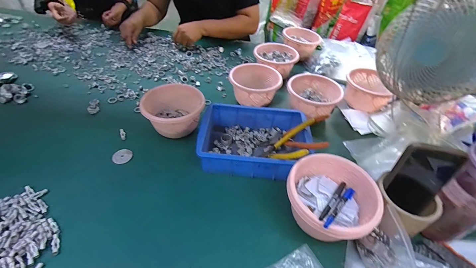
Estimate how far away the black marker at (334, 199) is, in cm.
39.7
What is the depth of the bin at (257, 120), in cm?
55.3
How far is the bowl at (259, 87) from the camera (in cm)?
69.0
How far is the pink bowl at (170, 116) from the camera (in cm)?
57.6
